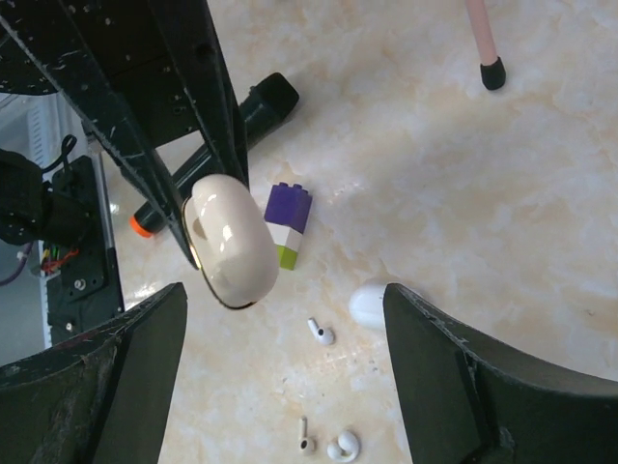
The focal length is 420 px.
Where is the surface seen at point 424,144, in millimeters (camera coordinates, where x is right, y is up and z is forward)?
(110, 84, 403)

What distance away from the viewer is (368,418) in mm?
362

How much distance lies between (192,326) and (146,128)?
0.293 meters

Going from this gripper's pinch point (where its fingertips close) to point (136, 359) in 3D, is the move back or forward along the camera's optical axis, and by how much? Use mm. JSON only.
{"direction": "back", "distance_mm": 51}

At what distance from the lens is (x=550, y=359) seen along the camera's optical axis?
324 millimetres

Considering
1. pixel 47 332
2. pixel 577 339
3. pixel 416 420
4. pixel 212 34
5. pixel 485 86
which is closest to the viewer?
pixel 416 420

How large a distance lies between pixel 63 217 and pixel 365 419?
41.4 cm

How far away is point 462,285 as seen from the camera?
0.361 metres

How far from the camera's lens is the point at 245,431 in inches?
15.75

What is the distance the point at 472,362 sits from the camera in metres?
0.082

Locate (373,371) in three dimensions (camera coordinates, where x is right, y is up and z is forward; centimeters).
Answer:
(5.6, -12.4, 37.1)

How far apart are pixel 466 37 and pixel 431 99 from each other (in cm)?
7.1

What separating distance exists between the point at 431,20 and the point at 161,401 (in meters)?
0.445

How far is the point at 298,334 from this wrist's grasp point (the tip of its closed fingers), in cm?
26.7

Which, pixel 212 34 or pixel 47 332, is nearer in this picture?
pixel 212 34

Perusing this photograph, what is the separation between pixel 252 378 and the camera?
16.17 inches

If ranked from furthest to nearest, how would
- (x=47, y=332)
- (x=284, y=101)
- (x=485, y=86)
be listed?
1. (x=47, y=332)
2. (x=284, y=101)
3. (x=485, y=86)

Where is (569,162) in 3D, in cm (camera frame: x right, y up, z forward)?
(21.7, 5.8, 35.3)

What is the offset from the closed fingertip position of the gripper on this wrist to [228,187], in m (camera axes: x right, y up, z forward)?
(-0.023, 0.039, 0.013)

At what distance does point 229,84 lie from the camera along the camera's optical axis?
0.206 metres

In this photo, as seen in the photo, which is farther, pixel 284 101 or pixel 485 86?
pixel 284 101

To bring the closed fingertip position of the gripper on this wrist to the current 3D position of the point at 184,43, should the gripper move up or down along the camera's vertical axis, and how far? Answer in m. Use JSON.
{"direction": "up", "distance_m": 0.094}

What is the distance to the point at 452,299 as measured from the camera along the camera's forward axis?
361mm

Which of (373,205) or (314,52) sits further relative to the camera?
(314,52)

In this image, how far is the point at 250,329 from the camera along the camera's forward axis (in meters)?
0.425

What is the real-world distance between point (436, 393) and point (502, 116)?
0.350 meters

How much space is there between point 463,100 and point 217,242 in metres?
0.330
